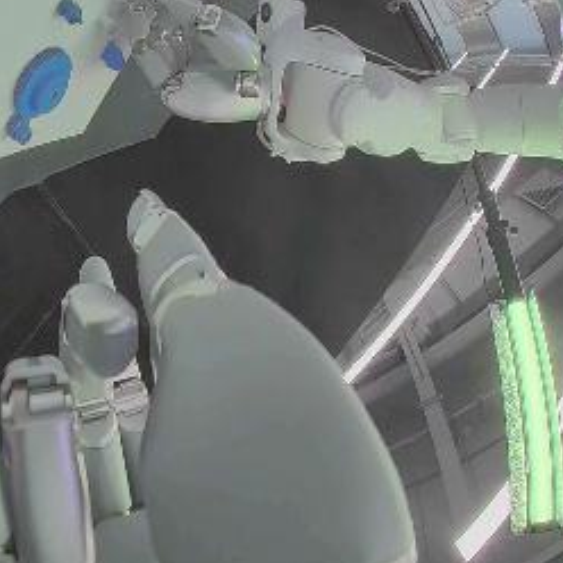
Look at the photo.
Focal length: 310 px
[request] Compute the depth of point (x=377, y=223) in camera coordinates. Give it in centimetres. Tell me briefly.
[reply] I'd say 140 cm.
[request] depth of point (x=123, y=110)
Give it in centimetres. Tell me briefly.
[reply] The camera is 45 cm from point (x=123, y=110).
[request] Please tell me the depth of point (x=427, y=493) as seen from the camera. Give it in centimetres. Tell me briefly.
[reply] Looks like 251 cm.
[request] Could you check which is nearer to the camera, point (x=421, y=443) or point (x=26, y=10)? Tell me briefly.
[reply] Point (x=26, y=10), it seems.
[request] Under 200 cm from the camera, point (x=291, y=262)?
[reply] Yes
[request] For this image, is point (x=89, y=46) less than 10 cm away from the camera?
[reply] No
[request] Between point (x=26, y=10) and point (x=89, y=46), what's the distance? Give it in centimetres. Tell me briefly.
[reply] My estimate is 11 cm.
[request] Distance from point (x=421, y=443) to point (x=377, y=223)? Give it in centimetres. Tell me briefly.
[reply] Straight line: 209 cm.
